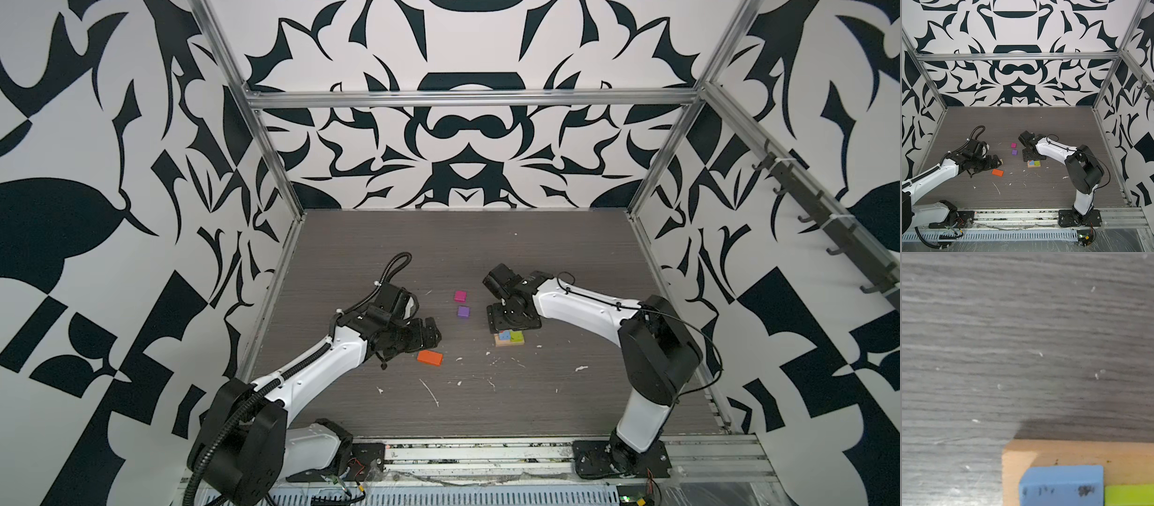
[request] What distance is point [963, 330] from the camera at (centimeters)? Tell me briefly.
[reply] 13 centimeters, roughly.
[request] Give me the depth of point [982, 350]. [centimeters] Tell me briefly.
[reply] Depth: 13 centimeters.
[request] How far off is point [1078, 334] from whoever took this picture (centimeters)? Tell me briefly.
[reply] Close to 12 centimeters.
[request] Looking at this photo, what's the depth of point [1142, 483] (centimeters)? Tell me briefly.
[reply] Approximately 10 centimeters.
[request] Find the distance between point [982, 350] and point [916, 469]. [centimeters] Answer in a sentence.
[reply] That's roughly 6 centimeters.
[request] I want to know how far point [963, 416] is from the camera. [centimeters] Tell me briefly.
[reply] Maybe 13 centimeters.
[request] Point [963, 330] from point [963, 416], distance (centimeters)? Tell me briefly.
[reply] Looks like 3 centimeters.
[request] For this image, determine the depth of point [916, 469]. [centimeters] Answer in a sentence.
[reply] It's roughly 14 centimeters from the lens.
